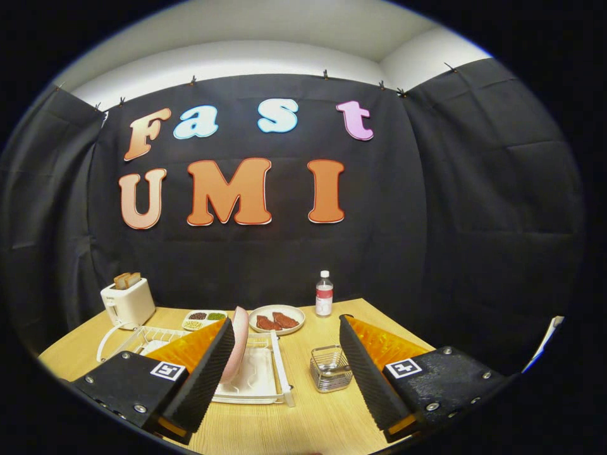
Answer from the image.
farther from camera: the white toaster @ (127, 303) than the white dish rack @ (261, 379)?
yep
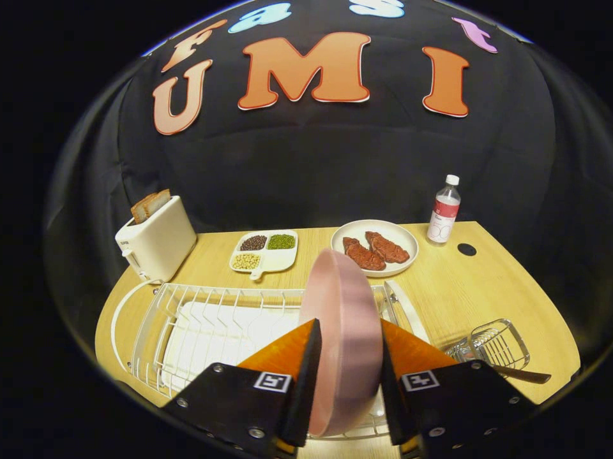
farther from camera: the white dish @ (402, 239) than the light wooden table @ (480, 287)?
yep
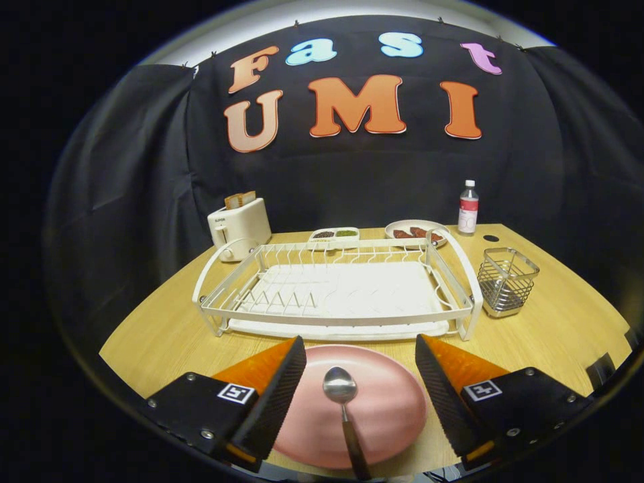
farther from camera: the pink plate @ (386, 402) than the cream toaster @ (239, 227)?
nope
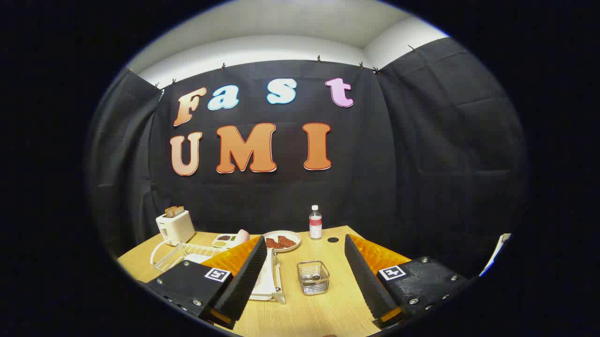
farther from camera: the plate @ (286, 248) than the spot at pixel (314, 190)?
nope
